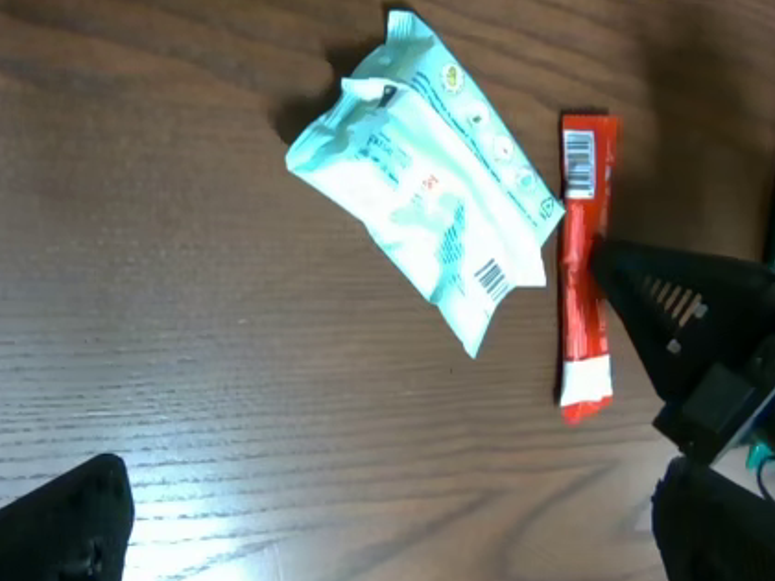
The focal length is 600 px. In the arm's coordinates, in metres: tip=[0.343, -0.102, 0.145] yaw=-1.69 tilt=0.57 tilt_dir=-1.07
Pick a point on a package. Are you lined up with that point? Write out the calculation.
Package: at (410, 155)
Where the gripper would land: (201, 315)
Error right in the picture ≈ 0.073 m
Error up in the picture ≈ 0.061 m
Picture right, in the arm's axes = (cos(yaw), sin(yaw)) = (cos(-1.69), sin(-1.69)) = (-0.119, -0.993)
Picture up, in the arm's axes = (-sin(yaw), cos(yaw)) = (0.993, -0.119)
Move = error right × picture right + error up × picture up = 0.073 × (-0.119, -0.993) + 0.061 × (0.993, -0.119) = (0.052, -0.080) m
Goal = tip + move = (0.343, -0.102) + (0.052, -0.080) = (0.395, -0.182) m
Distance to move = √(0.052² + (-0.080)²) = 0.095 m
Lined up (within 0.02 m)? 0.095 ≥ 0.02, so no
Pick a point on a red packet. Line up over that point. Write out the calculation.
Red packet: at (587, 130)
Where the gripper would land: (201, 315)
Error right in the picture ≈ 0.187 m
Error up in the picture ≈ 0.080 m
Picture right, in the arm's axes = (cos(yaw), sin(yaw)) = (cos(-1.69), sin(-1.69)) = (-0.119, -0.993)
Picture up, in the arm's axes = (-sin(yaw), cos(yaw)) = (0.993, -0.119)
Move = error right × picture right + error up × picture up = 0.187 × (-0.119, -0.993) + 0.080 × (0.993, -0.119) = (0.057, -0.195) m
Goal = tip + move = (0.343, -0.102) + (0.057, -0.195) = (0.400, -0.297) m
Distance to move = √(0.057² + (-0.195)²) = 0.203 m
Lined up already (within 0.02 m)? 0.203 ≥ 0.02, so no
